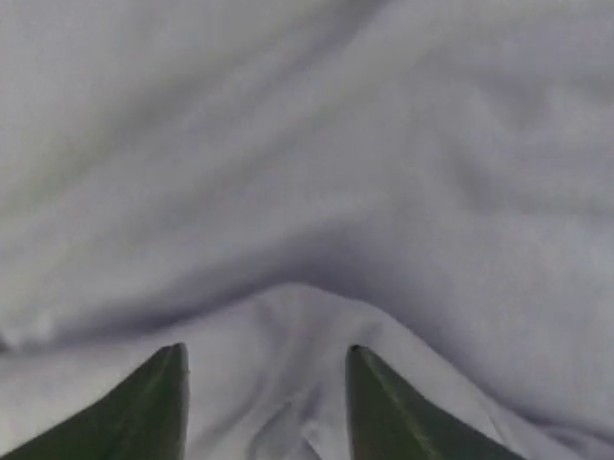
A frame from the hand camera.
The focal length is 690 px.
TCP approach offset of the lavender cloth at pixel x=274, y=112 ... 6.5 centimetres
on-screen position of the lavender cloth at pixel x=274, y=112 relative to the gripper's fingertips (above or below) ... above
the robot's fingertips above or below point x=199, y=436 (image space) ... above
